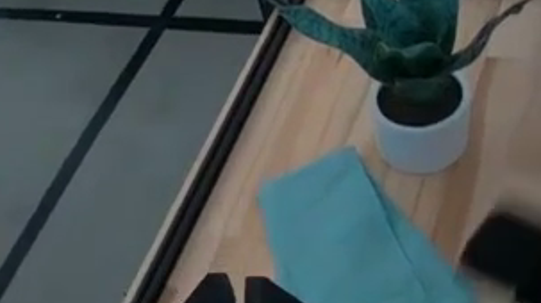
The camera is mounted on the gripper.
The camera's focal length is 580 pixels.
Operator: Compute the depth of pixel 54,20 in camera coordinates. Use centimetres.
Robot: 253.1 centimetres
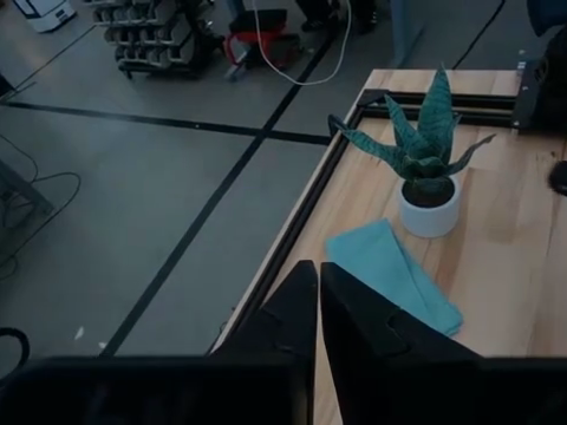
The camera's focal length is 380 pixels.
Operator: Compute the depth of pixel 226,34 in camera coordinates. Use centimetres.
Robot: 318.6 centimetres
